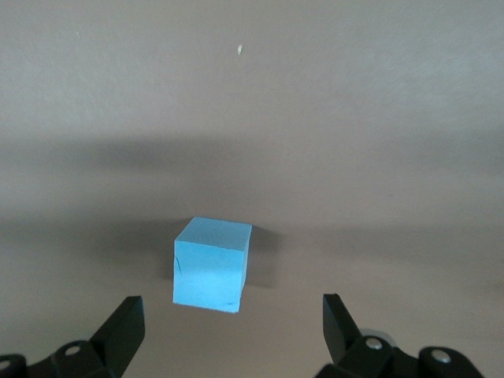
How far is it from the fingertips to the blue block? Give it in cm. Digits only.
8.1
